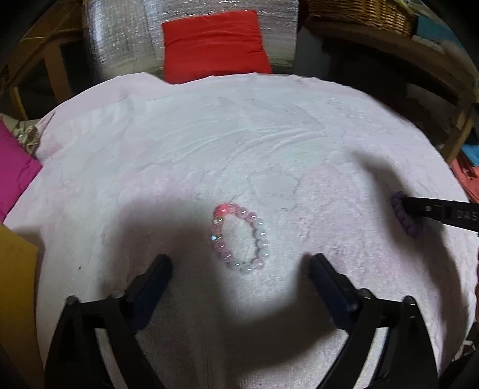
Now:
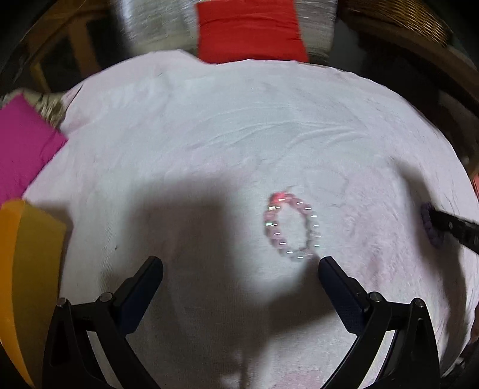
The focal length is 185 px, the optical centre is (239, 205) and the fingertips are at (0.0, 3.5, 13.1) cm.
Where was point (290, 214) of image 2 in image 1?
[235, 224]
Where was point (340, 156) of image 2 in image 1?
[290, 158]
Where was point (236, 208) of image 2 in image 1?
[180, 223]
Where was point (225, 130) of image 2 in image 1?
[175, 147]
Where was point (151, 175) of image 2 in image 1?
[108, 197]
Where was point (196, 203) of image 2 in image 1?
[144, 221]
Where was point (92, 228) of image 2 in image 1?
[60, 250]
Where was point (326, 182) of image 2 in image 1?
[274, 186]
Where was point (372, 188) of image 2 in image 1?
[329, 185]
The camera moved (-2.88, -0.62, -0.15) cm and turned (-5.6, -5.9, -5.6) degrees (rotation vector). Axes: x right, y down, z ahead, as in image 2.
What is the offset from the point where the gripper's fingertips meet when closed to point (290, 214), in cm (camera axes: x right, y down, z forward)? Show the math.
Same point in image 1: (235, 224)
Lens distortion: small
With the camera's turn undone = (235, 224) rotated by (5.6, 5.9, 5.6) degrees = (253, 206)
Disparity in x = 253 - 290 = -37 px
Pixels from centre = 253 - 239 = 14 px
Depth = (focal length * move right - pixels from centre * move ahead) / disparity = (185 * (-2.88) - 14 * (-0.15)) / (-37) = (-532.8 - (-2.1)) / (-37) = -530.7 / (-37) = 14.3 cm
Right of the camera = (x - centre x) * depth / focal length = (290 - 239) * 14.3 / 185 = 3.9 cm
Down from the camera = (y - centre y) * depth / focal length = (214 - 205) * 14.3 / 185 = 0.7 cm
From the fingertips = (right, down, depth) - fingertips = (3.9, 0.7, 14.3) - (0.0, 3.5, 13.1) = (3.9, -2.8, 1.2) cm
If I closed now, would that point be between the fingertips? no
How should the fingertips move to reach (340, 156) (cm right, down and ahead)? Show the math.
Same point in image 1: (290, 158)
Lens distortion: too large to triangulate
Depth by eye ~ 16.1 cm
Right of the camera ~ 10.1 cm
Down from the camera ~ -4.9 cm
From the fingertips = (right, down, depth) - fingertips = (10.1, -4.9, 16.1) - (0.0, 3.5, 13.1) = (10.1, -8.4, 3.0) cm
If I closed now, would that point be between the fingertips? no
